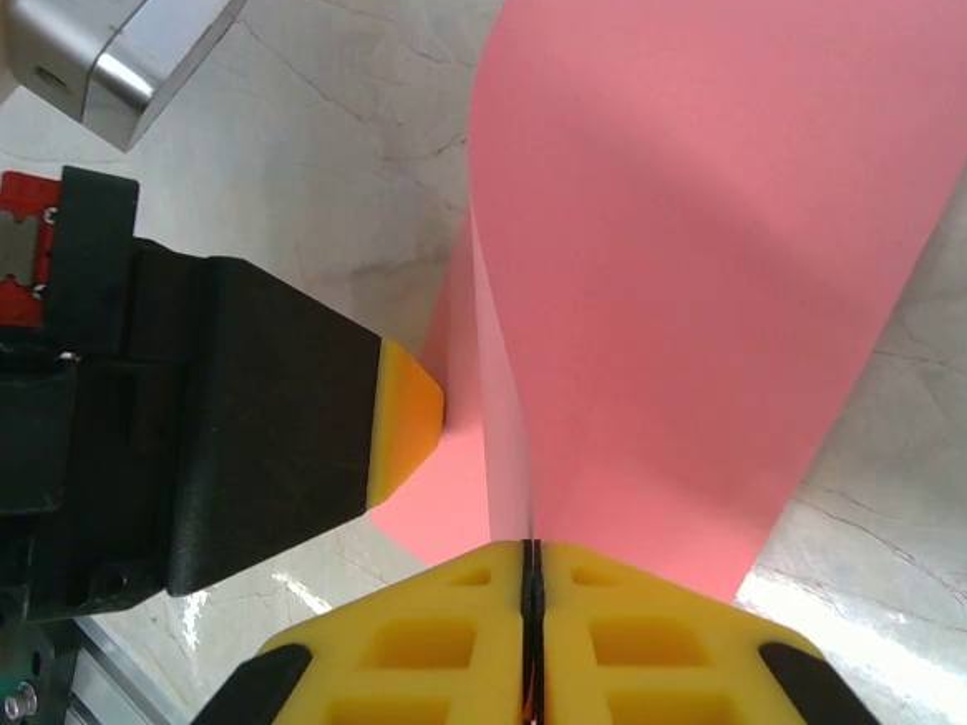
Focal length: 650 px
L/R of the silver-grey block @ 135,20 w.r.t. gripper = left
tool-frame planar gripper move to the paper @ 714,228 (centimeters) = right 4, then up 3
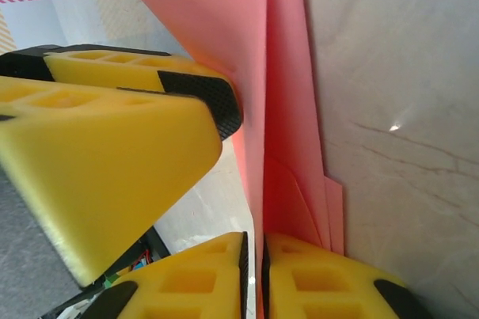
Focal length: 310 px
tool-frame planar gripper move to the folded layers @ 289,97 (centimeters) = right 1, then up 5
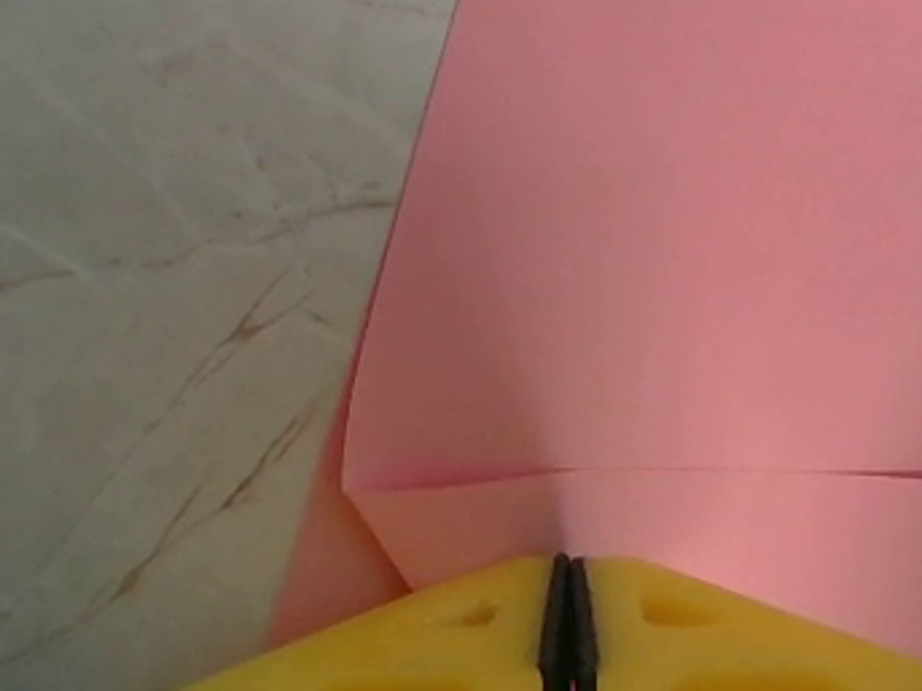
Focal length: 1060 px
tool-frame planar gripper move to the paper @ 845,47 (centimeters) = right 3, then up 4
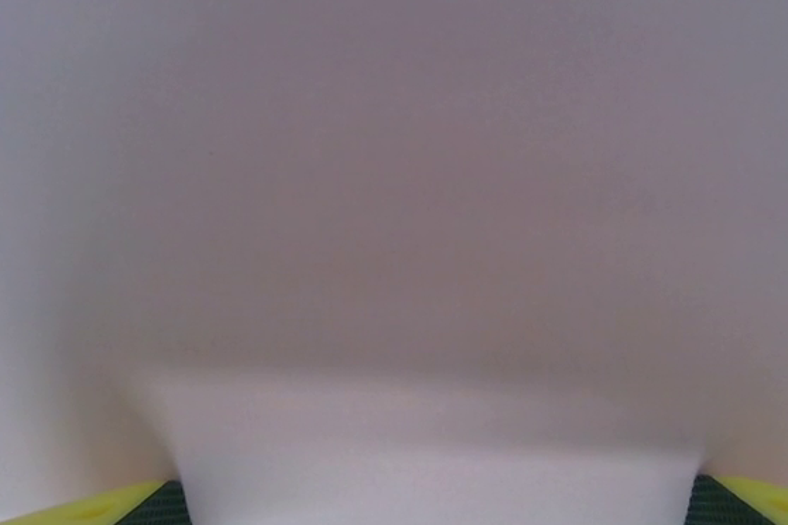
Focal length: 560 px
tool-frame planar gripper move to the paper @ 435,240 (centimeters) = left 0, then up 5
